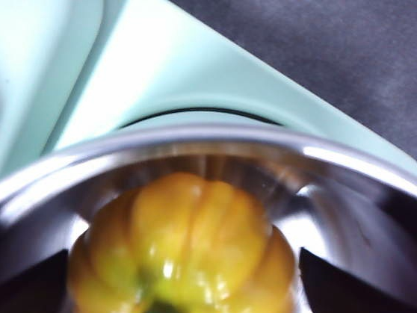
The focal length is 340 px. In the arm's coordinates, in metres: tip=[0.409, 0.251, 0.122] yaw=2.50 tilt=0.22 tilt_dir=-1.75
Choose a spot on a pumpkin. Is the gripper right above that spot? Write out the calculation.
Pumpkin: pixel (185, 225)
Going straight down, the gripper lands at: (186, 259)
Gap right in the image ≈ 0.001 m
Gap up in the image ≈ 0.020 m
Image right, in the arm's axes = (cos(yaw), sin(yaw)) = (cos(2.50), sin(2.50)) = (-0.801, 0.598)
Image up, in the arm's axes = (-sin(yaw), cos(yaw)) = (-0.598, -0.801)
Move = gap right × image right + gap up × image up = 0.001 × (-0.801, 0.598) + 0.020 × (-0.598, -0.801) = (-0.013, -0.015) m
New position = tip + move = (0.409, 0.251) + (-0.013, -0.015) = (0.396, 0.236) m
Length of the move = √((-0.013)² + (-0.015)²) = 0.01985 m
Lined up (within 0.02 m)? 0.01985 < 0.02, so yes
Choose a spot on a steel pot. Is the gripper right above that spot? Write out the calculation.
Steel pot: pixel (185, 137)
Going straight down, the gripper lands at: (186, 259)
Gap right in the image ≈ -0.003 m
Gap up in the image ≈ 0.043 m
Image right, in the arm's axes = (cos(yaw), sin(yaw)) = (cos(2.50), sin(2.50)) = (-0.801, 0.598)
Image up, in the arm's axes = (-sin(yaw), cos(yaw)) = (-0.598, -0.801)
Move = gap right × image right + gap up × image up = -0.003 × (-0.801, 0.598) + 0.043 × (-0.598, -0.801) = (-0.023, -0.036) m
New position = tip + move = (0.409, 0.251) + (-0.023, -0.036) = (0.386, 0.215) m
Length of the move = √((-0.023)² + (-0.036)²) = 0.043 m
Lined up (within 0.02 m)? 0.043 ≥ 0.02, so no
